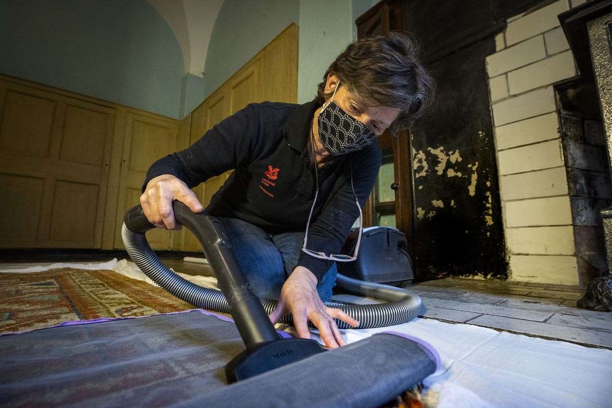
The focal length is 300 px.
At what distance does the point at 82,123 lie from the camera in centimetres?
446

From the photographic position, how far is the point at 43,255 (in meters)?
3.98

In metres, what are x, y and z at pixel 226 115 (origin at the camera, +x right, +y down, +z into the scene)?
(-1.12, -1.24, 4.26)

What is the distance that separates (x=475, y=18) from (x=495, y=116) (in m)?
0.75

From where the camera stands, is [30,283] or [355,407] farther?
[30,283]

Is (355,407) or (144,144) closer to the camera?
(355,407)

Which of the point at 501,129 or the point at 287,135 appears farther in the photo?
the point at 501,129

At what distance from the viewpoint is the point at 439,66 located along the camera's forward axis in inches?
92.5

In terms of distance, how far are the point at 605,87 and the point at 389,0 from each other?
2097 millimetres

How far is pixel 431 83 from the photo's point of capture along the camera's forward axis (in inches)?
41.6

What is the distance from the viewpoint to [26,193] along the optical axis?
3.97 meters

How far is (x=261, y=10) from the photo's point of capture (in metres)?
3.82

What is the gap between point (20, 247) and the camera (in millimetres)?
3875

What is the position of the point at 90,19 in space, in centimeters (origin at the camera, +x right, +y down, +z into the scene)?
(-327, -280, 461)

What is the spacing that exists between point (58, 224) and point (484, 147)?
198 inches

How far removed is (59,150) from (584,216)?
222 inches

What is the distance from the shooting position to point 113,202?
14.9 feet

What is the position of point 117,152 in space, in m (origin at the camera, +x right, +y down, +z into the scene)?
(-2.89, -0.79, 4.66)

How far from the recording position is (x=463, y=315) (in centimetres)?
106

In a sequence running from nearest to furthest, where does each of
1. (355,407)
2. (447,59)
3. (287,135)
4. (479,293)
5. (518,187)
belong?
(355,407), (287,135), (479,293), (518,187), (447,59)

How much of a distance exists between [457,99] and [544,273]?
128cm

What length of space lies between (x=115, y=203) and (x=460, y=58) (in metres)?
4.73

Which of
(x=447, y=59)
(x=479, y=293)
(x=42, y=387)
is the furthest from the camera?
(x=447, y=59)
